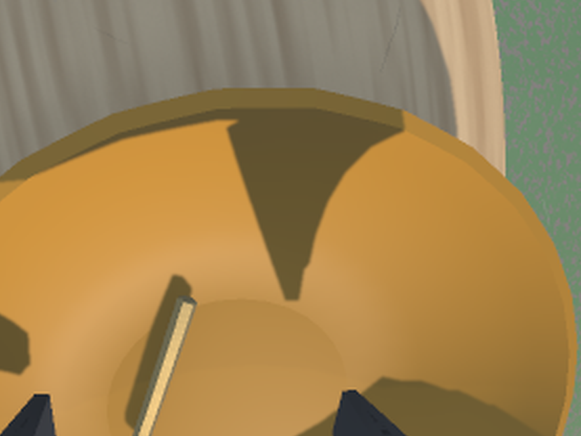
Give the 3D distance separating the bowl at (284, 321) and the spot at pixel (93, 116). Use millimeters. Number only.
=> 72
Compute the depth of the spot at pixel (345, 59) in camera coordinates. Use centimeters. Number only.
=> 12.1
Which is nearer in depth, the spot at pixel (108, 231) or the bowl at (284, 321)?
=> spot at pixel (108, 231)
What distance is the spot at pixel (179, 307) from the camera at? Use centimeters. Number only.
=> 11.4
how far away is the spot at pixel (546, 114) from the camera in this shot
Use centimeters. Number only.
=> 14.3
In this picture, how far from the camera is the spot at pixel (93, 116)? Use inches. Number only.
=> 4.2
